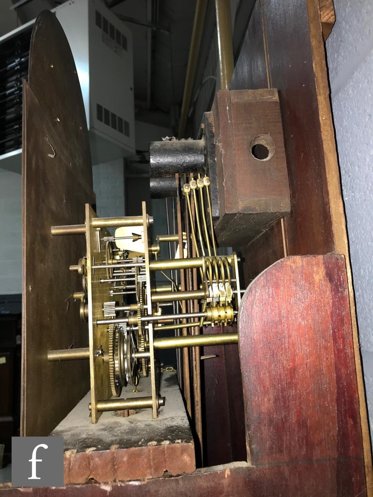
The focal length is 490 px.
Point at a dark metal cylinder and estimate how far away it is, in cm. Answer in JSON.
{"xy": [176, 157], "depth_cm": 48.9}
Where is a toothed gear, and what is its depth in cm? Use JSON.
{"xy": [111, 361], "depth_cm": 41.7}
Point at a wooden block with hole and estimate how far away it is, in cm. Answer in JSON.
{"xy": [249, 164], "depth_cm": 41.3}
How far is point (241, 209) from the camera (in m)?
0.41
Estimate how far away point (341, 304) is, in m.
0.34
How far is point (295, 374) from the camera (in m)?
0.34
